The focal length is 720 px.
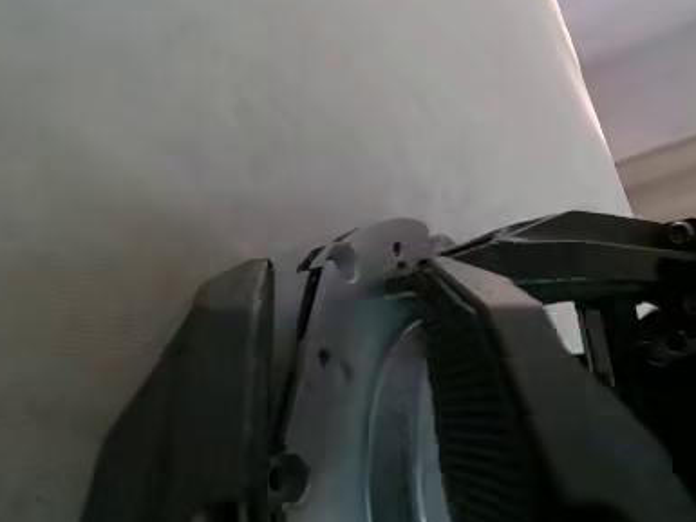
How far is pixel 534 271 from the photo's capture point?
13.0 centimetres

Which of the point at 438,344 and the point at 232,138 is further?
the point at 232,138

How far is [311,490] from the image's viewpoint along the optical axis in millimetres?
98

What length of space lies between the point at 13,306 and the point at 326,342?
0.156 ft

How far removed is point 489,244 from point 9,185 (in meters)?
0.082

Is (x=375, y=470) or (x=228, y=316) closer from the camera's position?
(x=228, y=316)

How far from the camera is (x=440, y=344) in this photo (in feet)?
0.303

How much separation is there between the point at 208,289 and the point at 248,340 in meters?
0.016

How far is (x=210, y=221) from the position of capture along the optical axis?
146 millimetres

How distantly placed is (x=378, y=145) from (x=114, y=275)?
12.3 centimetres

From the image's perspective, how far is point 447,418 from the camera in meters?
0.091

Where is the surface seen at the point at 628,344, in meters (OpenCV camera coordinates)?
(0.065, 0.019, 0.173)

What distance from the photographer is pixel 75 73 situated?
0.127m

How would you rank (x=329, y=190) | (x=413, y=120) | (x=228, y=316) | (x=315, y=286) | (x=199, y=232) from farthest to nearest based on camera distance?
(x=413, y=120) > (x=329, y=190) > (x=199, y=232) > (x=315, y=286) > (x=228, y=316)

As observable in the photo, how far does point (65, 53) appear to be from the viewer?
12.7 centimetres

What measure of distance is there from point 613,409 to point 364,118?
0.164 m

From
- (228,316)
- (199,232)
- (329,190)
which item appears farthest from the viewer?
(329,190)

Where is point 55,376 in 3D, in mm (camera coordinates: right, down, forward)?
(-45, 18, 105)

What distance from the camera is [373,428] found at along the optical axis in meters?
0.111

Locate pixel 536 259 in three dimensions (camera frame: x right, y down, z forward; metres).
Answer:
(0.033, -0.001, 0.131)

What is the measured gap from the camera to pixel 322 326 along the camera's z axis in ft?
0.345

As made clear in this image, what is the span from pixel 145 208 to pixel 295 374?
0.052 meters

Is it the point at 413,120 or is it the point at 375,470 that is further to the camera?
the point at 413,120
